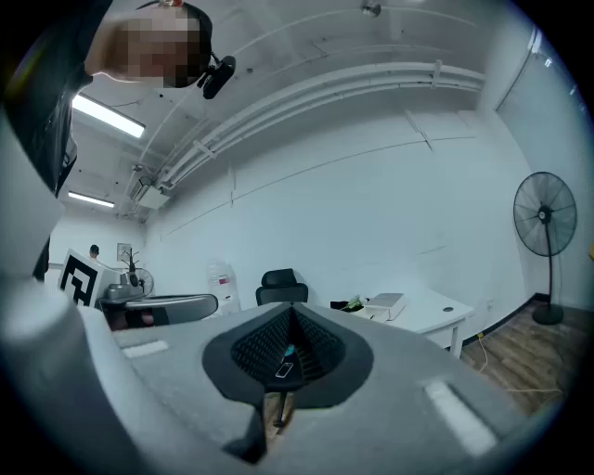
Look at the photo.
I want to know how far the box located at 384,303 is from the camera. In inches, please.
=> 28.5
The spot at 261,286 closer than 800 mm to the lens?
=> no
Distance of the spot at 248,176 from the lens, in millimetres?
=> 1779
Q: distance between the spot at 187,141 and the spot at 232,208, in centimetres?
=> 149.4
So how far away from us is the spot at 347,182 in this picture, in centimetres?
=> 128.9
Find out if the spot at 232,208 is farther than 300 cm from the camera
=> no
